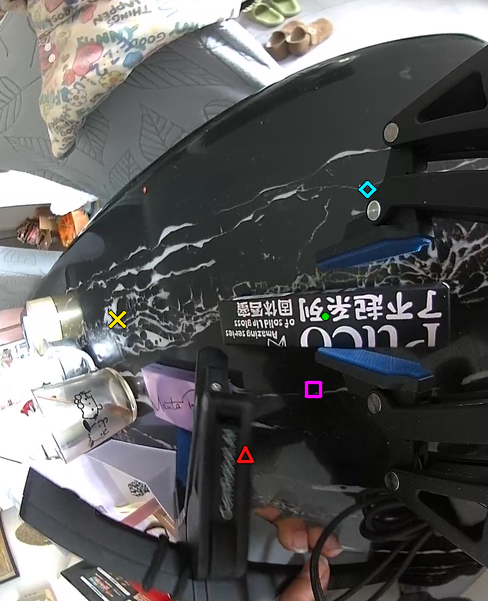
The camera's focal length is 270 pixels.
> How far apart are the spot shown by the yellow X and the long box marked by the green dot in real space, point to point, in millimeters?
221 mm
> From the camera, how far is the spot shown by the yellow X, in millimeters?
256 mm
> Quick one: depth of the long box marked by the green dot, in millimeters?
112 mm
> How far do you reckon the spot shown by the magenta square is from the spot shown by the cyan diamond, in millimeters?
113 mm
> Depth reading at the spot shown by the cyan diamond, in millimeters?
110 mm
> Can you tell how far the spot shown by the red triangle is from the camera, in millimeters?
95 mm
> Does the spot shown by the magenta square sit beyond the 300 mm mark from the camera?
No
